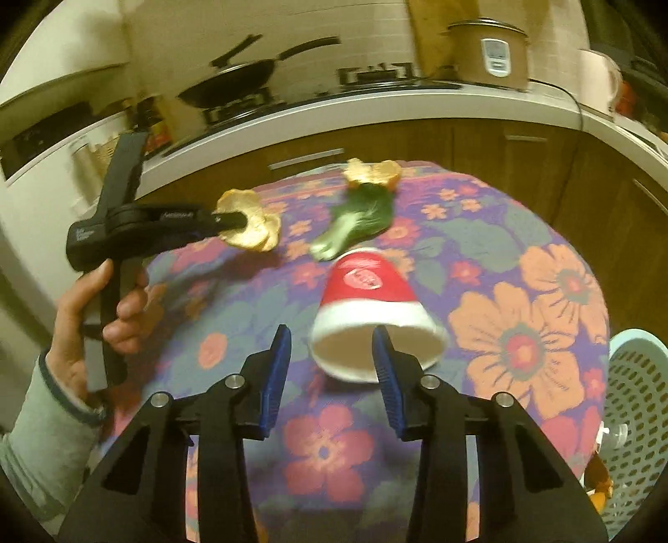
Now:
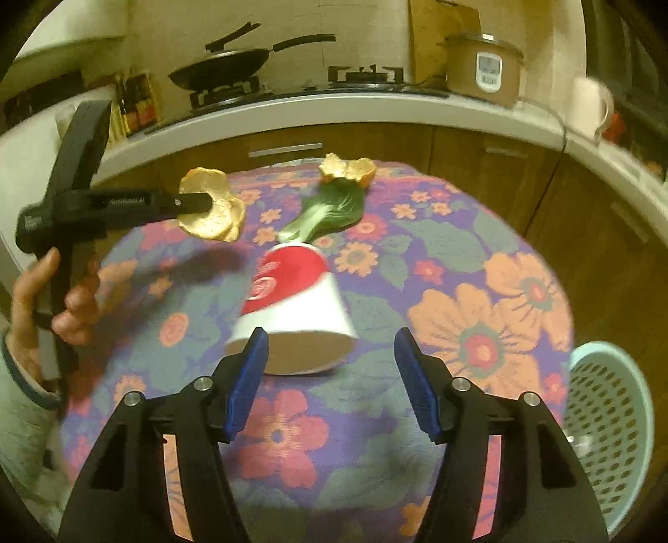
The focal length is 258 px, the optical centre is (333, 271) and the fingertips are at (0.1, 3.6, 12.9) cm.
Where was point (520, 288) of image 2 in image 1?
[556, 282]
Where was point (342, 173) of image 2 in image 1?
[367, 178]
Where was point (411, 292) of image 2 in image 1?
[450, 296]
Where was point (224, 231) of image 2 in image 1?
[261, 242]
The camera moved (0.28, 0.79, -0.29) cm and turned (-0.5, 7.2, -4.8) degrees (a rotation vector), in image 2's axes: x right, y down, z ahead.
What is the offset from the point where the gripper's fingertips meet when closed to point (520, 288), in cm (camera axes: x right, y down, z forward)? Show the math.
Same point in image 1: (556, 282)
Lens distortion: too large to triangulate
Depth ≈ 19.0 cm
Right of the camera ≈ 17.0 cm
Down from the camera ≈ 1.5 cm
Offset = (right, down, depth) − fingertips = (17.0, 1.5, 19.0) − (0.1, 3.6, 12.9) = (16.9, -2.1, 6.1) cm
Between the fingers? no
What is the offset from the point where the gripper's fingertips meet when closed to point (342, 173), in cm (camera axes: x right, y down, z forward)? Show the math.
Same point in image 1: (367, 178)
Lens distortion: small
Without the rotation = (367, 178) rotated by (0.5, -7.2, 4.8) degrees = (342, 178)
Parallax in y = 178 − 173 = 5 px, too small to triangulate
Depth ≈ 31.8 cm
Right of the camera ≈ 1.1 cm
Down from the camera ≈ -12.7 cm
Offset = (right, down, depth) − fingertips = (1.1, -12.7, 31.8) − (0.1, 3.6, 12.9) = (1.0, -16.3, 18.9) cm
Between the fingers? no
